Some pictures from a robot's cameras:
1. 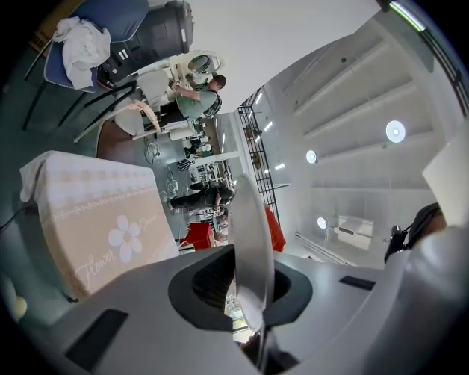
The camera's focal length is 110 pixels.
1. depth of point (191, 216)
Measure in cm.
About 318 cm.
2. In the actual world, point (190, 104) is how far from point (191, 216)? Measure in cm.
About 283 cm.
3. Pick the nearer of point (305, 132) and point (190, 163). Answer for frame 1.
Point (190, 163).
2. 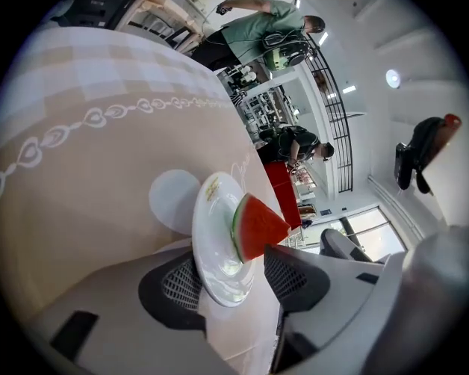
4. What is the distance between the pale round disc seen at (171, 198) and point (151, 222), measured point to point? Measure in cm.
About 3 cm.
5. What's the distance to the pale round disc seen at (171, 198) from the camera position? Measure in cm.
About 9 cm.
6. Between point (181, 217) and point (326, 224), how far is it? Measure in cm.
About 515 cm.
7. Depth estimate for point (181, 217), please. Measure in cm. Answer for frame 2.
About 9 cm.
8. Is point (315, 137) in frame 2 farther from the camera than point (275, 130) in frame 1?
Nope.
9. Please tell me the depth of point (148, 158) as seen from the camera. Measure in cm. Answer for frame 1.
About 158 cm.
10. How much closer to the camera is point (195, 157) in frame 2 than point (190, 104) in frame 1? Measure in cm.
138 cm.
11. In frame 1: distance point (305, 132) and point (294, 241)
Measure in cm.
About 583 cm.
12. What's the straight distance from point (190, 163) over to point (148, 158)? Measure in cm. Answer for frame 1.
About 167 cm.
